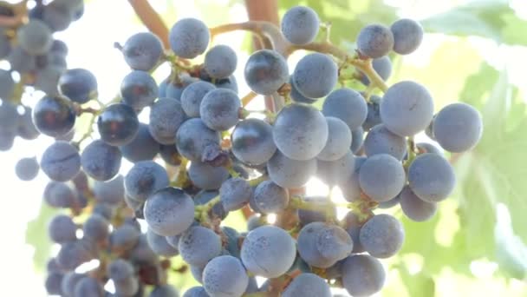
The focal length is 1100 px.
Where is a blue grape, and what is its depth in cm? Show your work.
Position in the image: (300, 131)
Opposite edges: (291, 104), (309, 159)
Size in pixels = √((309 − 291)² + (159 − 104)²) = 58 px
Actual size ≈ 1.4 cm
Distance from the camera = focal length × actual size ÷ size in pixels = 1100 × 1.4 ÷ 58 = 26.6 cm
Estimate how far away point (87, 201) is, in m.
0.424
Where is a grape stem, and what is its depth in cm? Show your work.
Position in the image: (312, 47)
Opposite edges: (211, 28), (387, 85)
Size in pixels = √((387 − 211)² + (85 − 28)²) = 185 px
Actual size ≈ 5.4 cm
Distance from the camera = focal length × actual size ÷ size in pixels = 1100 × 5.4 ÷ 185 = 32.1 cm
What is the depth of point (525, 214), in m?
0.379
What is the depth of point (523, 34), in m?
0.410
